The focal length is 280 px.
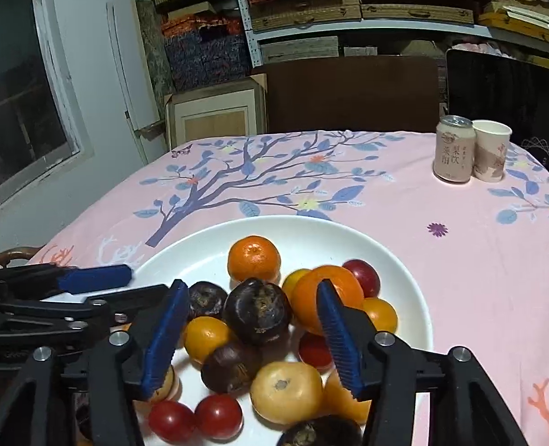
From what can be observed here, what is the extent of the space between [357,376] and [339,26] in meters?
1.34

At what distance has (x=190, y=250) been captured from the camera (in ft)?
0.90

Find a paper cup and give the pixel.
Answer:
[491,151]

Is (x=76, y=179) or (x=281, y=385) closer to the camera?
(x=281, y=385)

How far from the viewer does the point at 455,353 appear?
0.07 meters

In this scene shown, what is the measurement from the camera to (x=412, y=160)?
42.3cm

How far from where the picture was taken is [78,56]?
3.103 ft

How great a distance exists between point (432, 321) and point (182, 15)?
1827mm

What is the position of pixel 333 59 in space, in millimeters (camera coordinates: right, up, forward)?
(283, 738, 1089)

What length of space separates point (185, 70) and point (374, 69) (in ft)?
3.62

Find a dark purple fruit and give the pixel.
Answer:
(259, 311)

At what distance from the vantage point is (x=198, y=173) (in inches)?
20.22

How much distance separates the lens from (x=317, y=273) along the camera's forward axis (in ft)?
0.54

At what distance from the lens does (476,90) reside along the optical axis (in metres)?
0.82

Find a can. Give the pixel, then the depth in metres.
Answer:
[453,153], 0.332 metres

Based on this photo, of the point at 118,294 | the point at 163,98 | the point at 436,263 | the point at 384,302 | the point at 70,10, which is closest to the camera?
the point at 118,294

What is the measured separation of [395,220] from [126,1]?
1.76 m

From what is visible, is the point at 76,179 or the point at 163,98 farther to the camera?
the point at 163,98

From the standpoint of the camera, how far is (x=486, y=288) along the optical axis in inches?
7.86

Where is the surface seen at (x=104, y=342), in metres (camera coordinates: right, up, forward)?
(-0.051, -0.037, 0.068)
